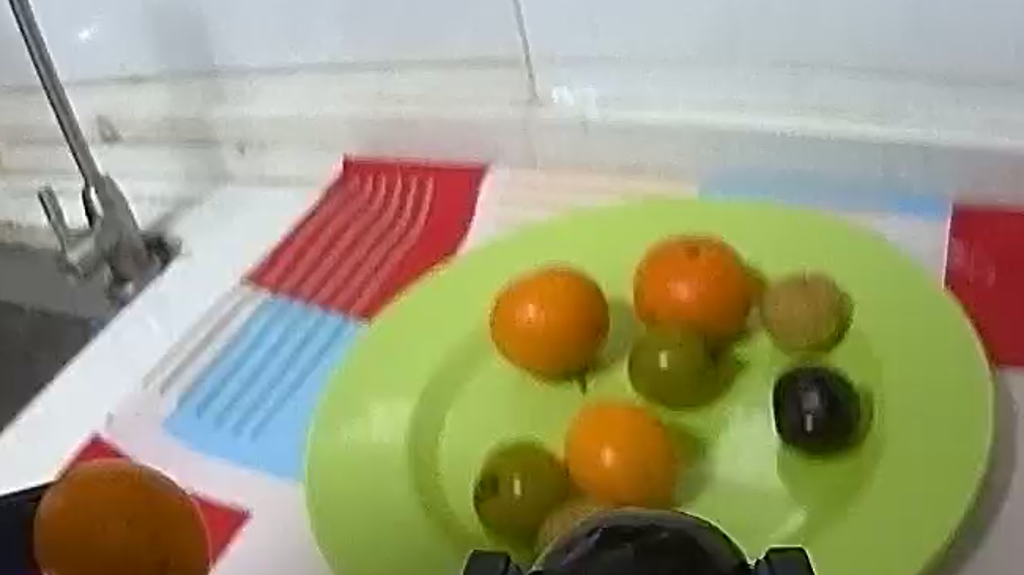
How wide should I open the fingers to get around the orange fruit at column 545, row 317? 1.5 in
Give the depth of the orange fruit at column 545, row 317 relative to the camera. 12.3 in
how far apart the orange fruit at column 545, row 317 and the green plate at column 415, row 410 2.2 in
